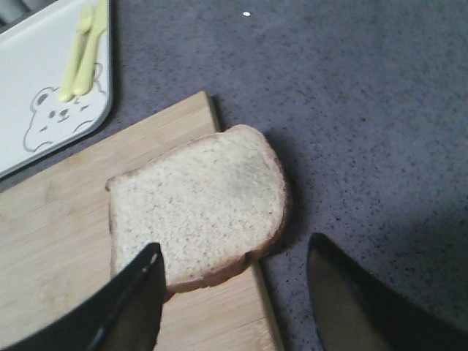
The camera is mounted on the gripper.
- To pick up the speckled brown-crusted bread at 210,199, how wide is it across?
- 13.7 centimetres.
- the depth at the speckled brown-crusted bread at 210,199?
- 25.5 centimetres.
